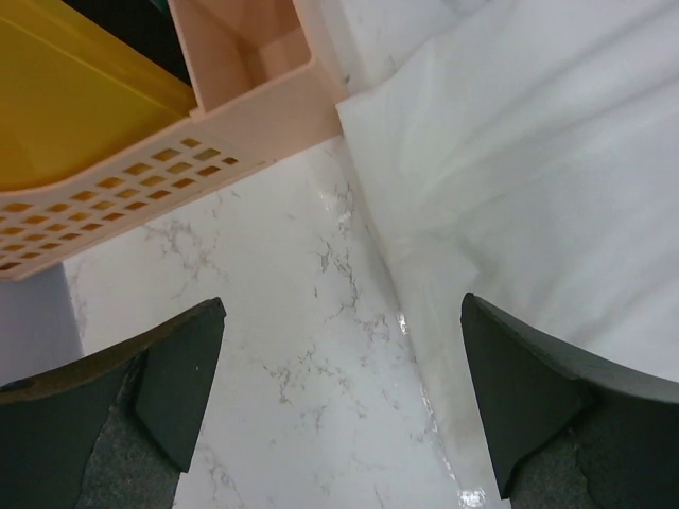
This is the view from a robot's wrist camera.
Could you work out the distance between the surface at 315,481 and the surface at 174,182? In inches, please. 8.6 inches.
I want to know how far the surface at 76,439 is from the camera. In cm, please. 6.8 centimeters.
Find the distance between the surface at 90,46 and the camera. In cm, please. 16.3 centimeters.
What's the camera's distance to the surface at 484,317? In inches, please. 4.9 inches.
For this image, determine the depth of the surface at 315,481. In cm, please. 27.7 centimeters.
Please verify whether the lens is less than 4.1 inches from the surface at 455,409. No.
